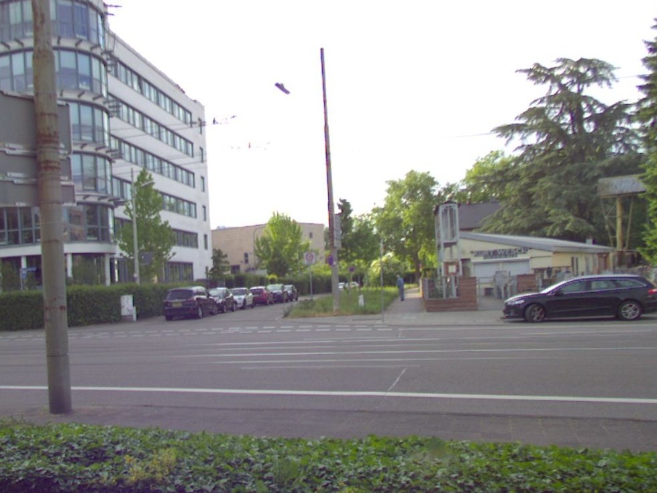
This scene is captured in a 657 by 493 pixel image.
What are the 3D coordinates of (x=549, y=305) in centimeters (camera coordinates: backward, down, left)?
(-2462, 201, -728)

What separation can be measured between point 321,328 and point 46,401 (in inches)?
619

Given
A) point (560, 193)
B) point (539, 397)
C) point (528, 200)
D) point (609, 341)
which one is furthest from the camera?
point (528, 200)

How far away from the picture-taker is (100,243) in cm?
4056

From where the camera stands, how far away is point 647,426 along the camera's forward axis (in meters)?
7.66

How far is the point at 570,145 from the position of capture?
79802 mm

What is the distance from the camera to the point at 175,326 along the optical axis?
29726mm

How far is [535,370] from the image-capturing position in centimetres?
1231

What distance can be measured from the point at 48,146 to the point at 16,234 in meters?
33.5

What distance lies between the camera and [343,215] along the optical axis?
40.5 metres

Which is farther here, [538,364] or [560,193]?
[560,193]

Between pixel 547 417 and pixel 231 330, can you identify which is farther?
pixel 231 330

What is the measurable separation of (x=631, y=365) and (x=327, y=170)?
2032cm

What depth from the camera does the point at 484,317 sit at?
27762 mm

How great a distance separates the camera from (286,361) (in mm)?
14748

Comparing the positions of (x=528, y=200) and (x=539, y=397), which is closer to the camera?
(x=539, y=397)

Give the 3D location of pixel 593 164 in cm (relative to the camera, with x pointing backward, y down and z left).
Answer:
(-7873, -813, -2718)

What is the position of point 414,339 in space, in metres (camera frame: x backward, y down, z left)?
(-19.02, 2.50, -2.25)

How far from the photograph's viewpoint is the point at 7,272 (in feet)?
115

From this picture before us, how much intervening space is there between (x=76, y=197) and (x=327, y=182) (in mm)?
22211

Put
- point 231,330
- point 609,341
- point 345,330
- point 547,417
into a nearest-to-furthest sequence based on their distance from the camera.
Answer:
point 547,417, point 609,341, point 345,330, point 231,330

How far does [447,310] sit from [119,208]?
24.3m

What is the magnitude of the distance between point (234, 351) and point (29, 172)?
958cm
